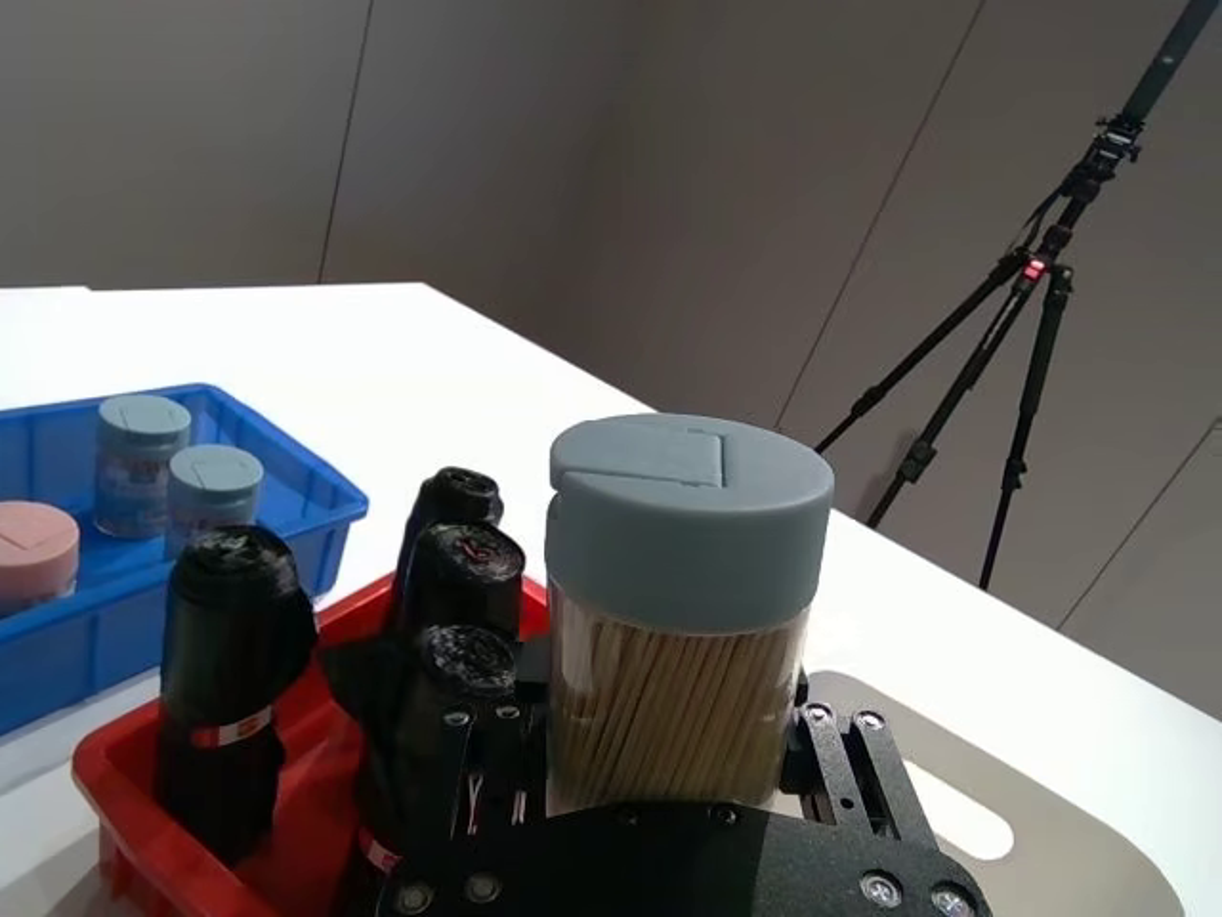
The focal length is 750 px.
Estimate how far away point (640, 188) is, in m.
2.678
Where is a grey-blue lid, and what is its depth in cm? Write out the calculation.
Pixel: (684, 520)
Edges: (549, 511), (823, 536)
Size in the image = sqrt((823 - 549)^2 + (536 - 511)^2) = 275 px
True size ≈ 5.0 cm
Depth = focal length * true size / size in the image = 750 * 5.0 / 275 = 13.6 cm
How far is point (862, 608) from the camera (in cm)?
79.7
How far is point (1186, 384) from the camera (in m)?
2.137
